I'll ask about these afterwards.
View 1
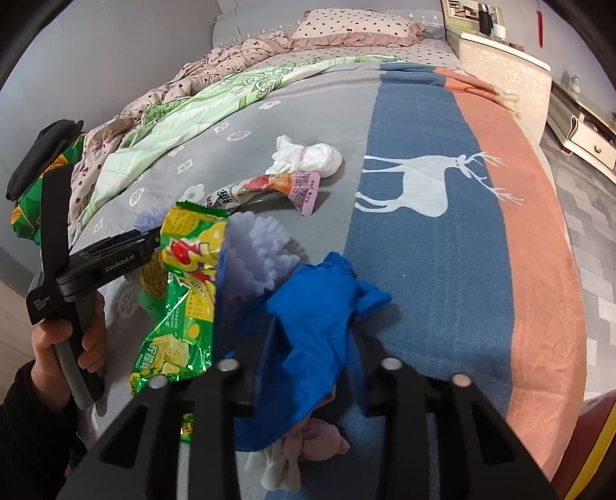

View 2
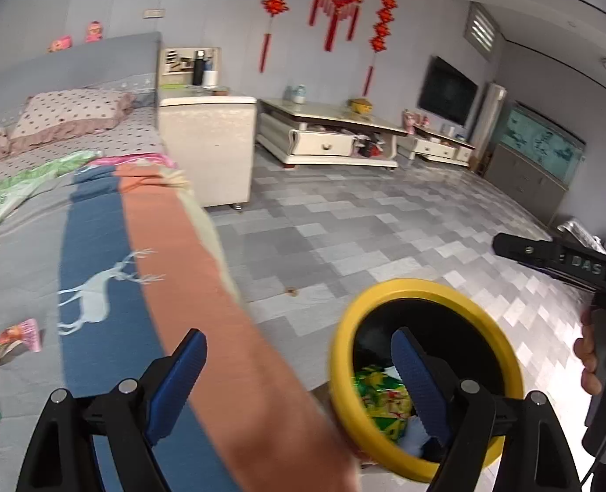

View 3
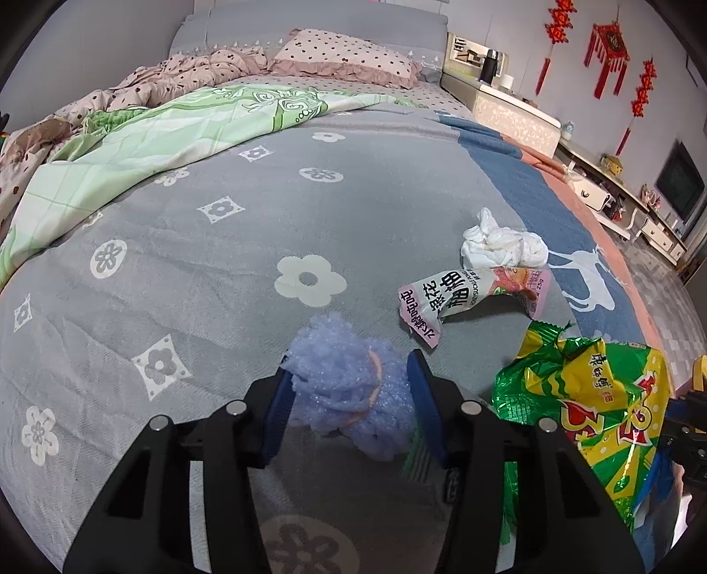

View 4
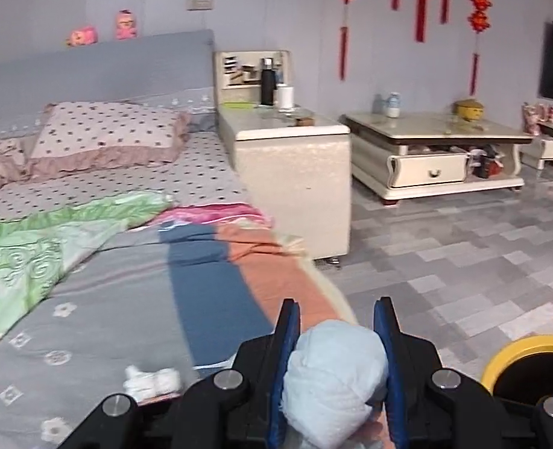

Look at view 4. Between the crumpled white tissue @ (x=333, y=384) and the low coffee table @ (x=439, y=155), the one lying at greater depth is the low coffee table.
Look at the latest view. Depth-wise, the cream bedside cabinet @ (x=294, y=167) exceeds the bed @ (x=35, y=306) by 77.8 cm.
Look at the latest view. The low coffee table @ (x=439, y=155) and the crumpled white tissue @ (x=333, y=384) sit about 229.2 cm from each other.
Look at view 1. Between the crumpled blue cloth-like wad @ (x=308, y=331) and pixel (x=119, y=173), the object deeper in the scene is pixel (x=119, y=173).
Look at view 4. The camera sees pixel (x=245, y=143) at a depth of 133.0 cm.
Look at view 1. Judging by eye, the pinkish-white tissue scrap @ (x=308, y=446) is 9.7 cm from the camera.
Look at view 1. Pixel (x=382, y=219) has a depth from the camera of 17.8 cm.
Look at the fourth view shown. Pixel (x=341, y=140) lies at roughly 139.8 cm from the camera.
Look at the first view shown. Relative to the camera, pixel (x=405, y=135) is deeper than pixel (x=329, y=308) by 11.0 cm.
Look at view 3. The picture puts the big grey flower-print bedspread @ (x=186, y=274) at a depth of 16.7 cm.
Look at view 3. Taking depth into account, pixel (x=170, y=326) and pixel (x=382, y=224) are 18.0 cm apart.
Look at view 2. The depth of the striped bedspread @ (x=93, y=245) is 32.6 cm.
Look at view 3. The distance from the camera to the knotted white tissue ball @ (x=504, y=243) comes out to 19.1 cm.
